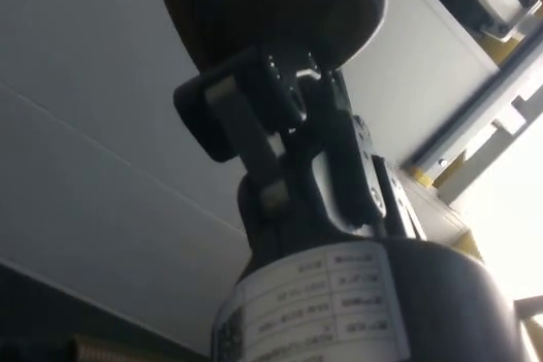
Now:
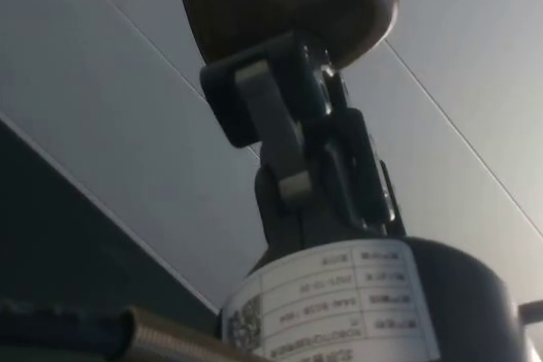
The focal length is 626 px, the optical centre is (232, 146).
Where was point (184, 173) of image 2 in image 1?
[52, 192]
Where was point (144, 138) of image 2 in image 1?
[1, 168]
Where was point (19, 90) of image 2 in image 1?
out of view
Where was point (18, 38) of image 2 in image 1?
out of view
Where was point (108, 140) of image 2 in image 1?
out of view
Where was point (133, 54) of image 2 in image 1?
out of view
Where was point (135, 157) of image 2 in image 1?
out of view
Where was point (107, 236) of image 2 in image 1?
out of view
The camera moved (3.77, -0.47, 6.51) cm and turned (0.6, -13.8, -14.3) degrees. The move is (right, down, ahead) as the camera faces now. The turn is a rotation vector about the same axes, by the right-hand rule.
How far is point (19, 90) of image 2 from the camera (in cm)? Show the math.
Match in image 1: out of view, so can't triangulate
Depth ≈ 145.7 cm
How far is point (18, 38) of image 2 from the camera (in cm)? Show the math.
Match in image 1: out of view, so can't triangulate
Depth ≈ 139.8 cm
